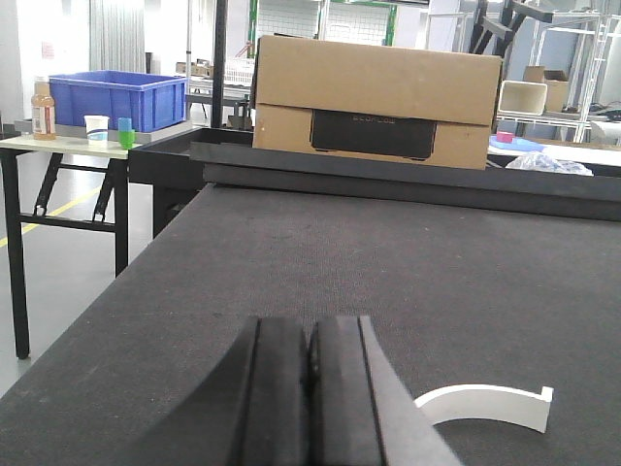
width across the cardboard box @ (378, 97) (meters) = 0.212
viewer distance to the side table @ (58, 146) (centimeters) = 133.7
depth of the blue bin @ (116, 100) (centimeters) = 141.6
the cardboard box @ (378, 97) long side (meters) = 0.468
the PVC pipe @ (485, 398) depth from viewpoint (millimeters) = 355
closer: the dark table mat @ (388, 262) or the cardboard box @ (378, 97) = dark table mat
